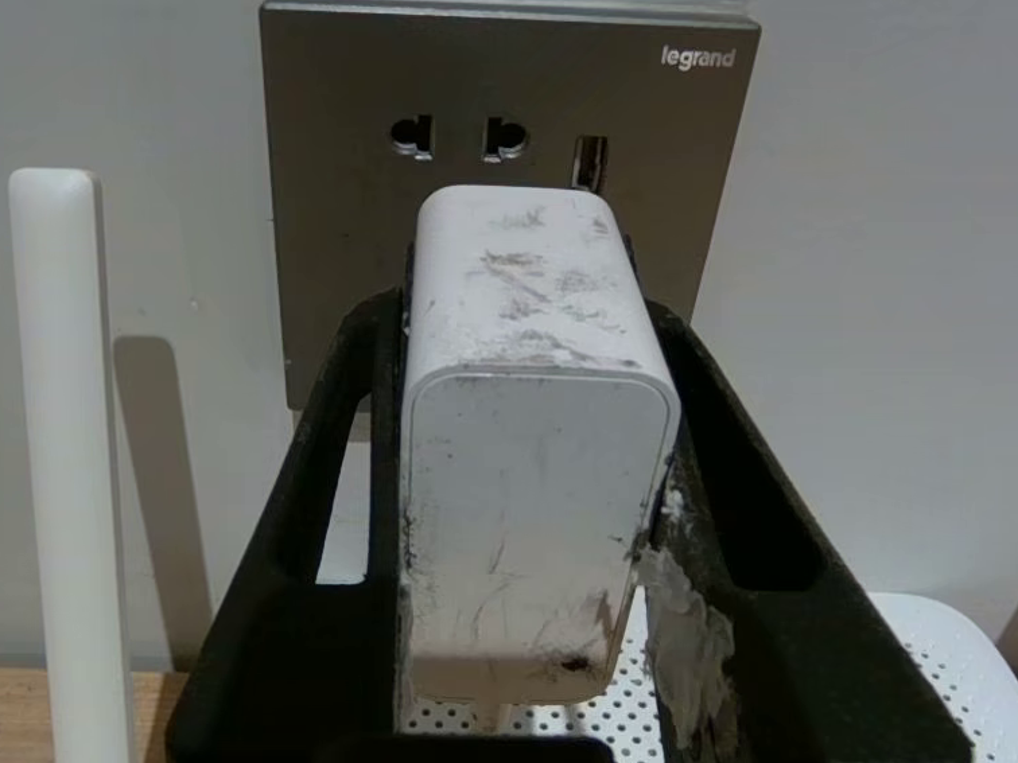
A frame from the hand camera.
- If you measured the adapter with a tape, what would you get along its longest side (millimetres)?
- 71 millimetres
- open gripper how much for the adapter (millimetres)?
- 30 millimetres
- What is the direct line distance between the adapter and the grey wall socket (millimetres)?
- 82 millimetres
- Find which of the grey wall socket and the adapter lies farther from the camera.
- the grey wall socket
